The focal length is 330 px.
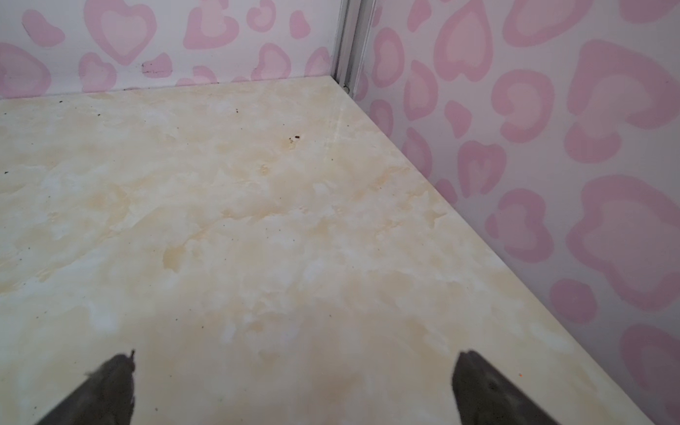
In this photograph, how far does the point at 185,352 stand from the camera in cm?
18.4

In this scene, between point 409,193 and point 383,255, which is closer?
point 383,255

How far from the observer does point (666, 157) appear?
0.784 feet

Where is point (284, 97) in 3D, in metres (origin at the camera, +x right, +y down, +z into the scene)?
(-0.072, -0.137, 0.402)

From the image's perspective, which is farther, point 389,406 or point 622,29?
point 622,29

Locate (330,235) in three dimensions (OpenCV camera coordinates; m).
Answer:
(-0.010, 0.016, 0.267)

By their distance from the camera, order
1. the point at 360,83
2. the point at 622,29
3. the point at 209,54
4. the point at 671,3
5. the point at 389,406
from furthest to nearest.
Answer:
the point at 360,83 > the point at 209,54 > the point at 622,29 > the point at 671,3 > the point at 389,406

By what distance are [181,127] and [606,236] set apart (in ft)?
1.240

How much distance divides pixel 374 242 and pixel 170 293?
0.507 ft

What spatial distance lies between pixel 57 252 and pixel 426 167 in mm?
376

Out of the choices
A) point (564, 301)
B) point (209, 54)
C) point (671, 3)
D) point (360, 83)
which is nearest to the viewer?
point (671, 3)

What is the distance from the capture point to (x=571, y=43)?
0.268 meters

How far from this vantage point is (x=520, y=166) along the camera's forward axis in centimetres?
32.1

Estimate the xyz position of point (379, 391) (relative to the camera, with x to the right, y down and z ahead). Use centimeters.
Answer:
(2.0, 9.3, 19.8)

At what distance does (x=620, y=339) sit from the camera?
0.939 feet

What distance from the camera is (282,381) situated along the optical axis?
188 millimetres

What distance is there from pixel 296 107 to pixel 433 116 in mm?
160

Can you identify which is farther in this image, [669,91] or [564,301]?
[564,301]

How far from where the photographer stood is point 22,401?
14.9 cm

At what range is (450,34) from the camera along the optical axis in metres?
0.351

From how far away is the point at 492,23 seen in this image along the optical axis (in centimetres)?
31.4

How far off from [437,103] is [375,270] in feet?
0.724

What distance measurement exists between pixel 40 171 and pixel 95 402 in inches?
10.59
